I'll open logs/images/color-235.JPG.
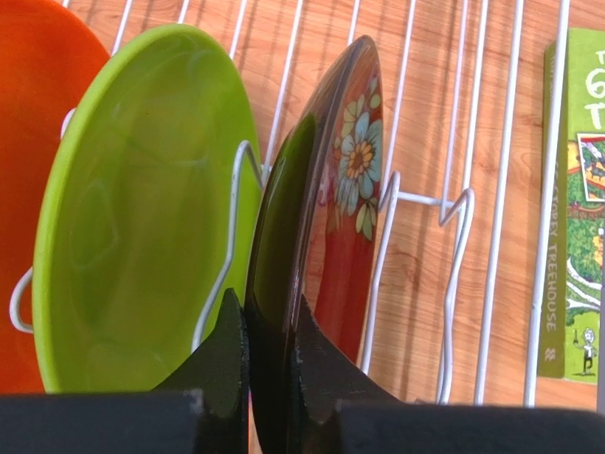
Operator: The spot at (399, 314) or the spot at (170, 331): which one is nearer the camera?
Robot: spot at (170, 331)
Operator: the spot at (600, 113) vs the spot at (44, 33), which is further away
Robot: spot at (600, 113)
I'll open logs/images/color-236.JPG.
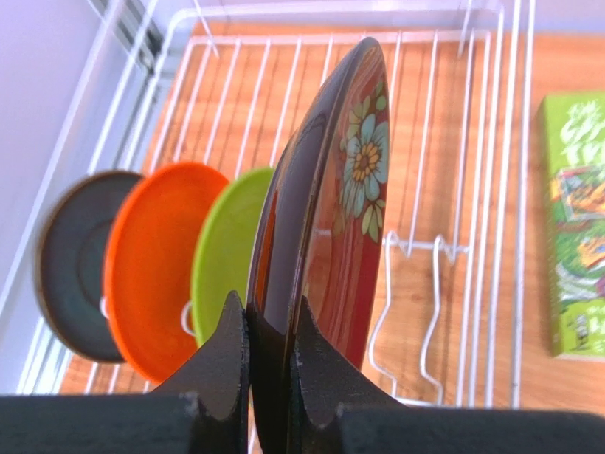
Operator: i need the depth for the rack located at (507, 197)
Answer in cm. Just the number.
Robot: 38.0
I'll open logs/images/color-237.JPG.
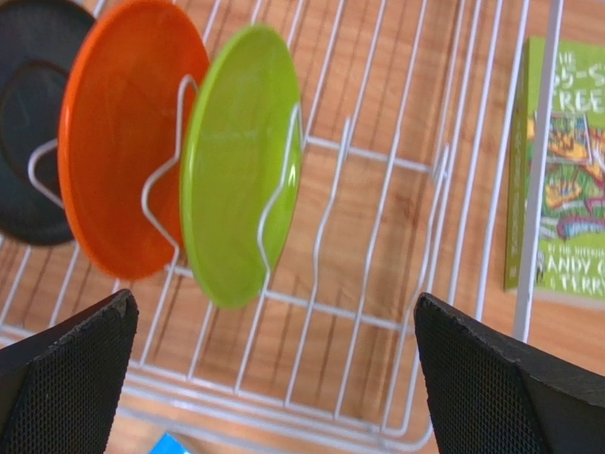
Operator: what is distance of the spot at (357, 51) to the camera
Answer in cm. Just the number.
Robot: 38.6
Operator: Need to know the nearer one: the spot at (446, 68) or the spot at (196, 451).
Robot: spot at (196, 451)
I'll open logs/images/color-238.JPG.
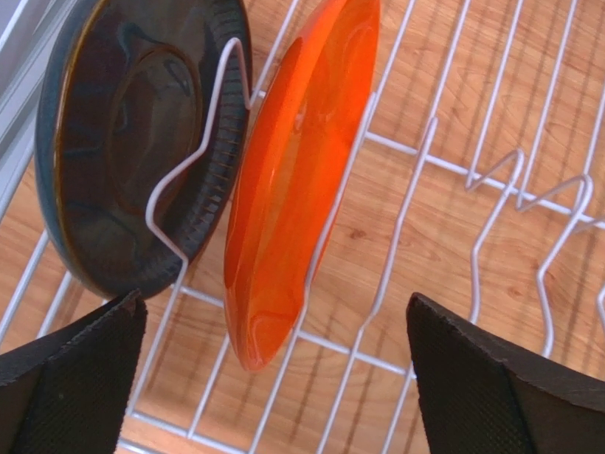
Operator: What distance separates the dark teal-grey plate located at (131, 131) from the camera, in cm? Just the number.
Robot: 16.7
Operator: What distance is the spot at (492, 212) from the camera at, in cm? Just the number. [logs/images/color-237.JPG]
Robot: 35.4
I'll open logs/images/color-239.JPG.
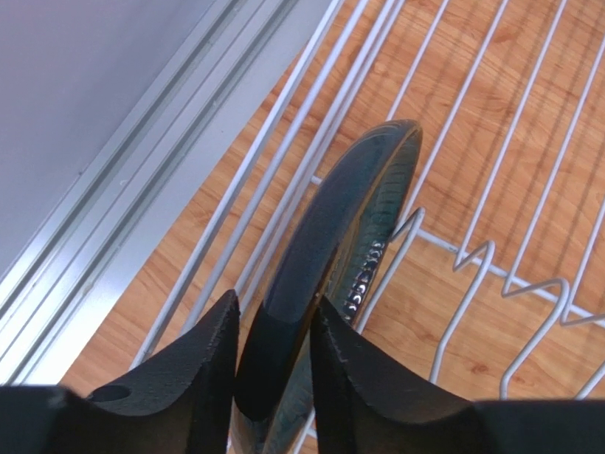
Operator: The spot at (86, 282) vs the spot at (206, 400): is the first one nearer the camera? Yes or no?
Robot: No.
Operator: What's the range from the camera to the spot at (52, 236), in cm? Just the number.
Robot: 26.8
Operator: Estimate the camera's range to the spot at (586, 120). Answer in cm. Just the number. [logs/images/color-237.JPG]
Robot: 35.9
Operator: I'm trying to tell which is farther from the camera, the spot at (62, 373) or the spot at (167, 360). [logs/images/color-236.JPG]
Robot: spot at (62, 373)
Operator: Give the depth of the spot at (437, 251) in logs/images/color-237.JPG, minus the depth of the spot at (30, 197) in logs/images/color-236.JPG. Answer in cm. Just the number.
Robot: -8.1
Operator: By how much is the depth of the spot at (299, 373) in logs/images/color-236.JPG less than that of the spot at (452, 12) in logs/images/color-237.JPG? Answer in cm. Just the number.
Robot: 32.3
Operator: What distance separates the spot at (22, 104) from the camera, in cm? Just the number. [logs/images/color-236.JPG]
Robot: 40.6
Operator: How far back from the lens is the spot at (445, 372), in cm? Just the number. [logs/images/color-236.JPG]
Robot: 34.1
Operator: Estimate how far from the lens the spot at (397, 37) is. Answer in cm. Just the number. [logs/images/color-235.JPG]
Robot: 29.6
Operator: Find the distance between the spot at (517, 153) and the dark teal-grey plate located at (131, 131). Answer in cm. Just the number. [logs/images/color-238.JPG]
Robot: 22.6
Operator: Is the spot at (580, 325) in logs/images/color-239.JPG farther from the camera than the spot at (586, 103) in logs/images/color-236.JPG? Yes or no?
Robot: No.
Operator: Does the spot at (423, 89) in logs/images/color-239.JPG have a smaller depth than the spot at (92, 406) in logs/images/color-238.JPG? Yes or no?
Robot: No.
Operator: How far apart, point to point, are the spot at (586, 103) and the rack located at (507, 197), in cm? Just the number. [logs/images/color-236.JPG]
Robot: 8.7
